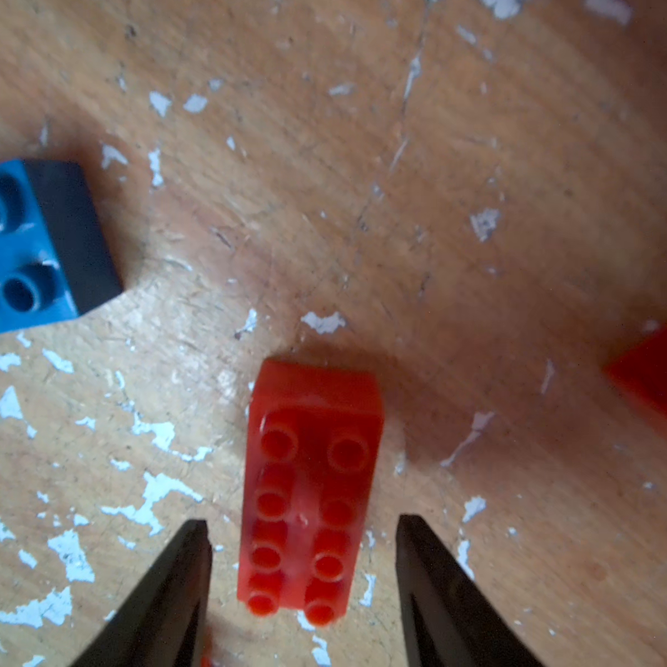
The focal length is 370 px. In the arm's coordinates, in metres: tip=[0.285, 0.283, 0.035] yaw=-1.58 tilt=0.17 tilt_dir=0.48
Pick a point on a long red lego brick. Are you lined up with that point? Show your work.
Long red lego brick: at (313, 491)
Where the gripper would land: (305, 539)
Error right in the image: about 0.002 m
Error up in the image: about 0.016 m
Image right, in the arm's axes = (cos(yaw), sin(yaw)) = (cos(-1.58), sin(-1.58)) = (-0.009, -1.000)
Image up, in the arm's axes = (-sin(yaw), cos(yaw)) = (1.000, -0.009)
Move = error right * image right + error up * image up = 0.002 * (-0.009, -1.000) + 0.016 * (1.000, -0.009) = (0.016, -0.002) m
Goal = tip + move = (0.285, 0.283) + (0.016, -0.002) = (0.301, 0.281) m
Distance to move = sqrt(0.016^2 + (-0.002)^2) = 0.016 m
Lined up (within 0.02 m)? 0.016 < 0.02, so yes
